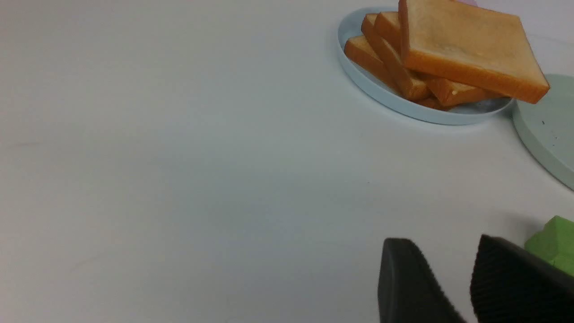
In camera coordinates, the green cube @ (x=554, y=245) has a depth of 0.249 m.
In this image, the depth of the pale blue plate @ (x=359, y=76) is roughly 0.366 m.
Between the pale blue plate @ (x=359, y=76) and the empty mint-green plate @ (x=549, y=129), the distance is 0.184 m.
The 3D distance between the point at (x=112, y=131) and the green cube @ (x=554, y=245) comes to 0.294 m.
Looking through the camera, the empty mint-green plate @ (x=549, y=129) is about 0.377 m away.
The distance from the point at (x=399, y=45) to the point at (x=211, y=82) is 0.170 m.
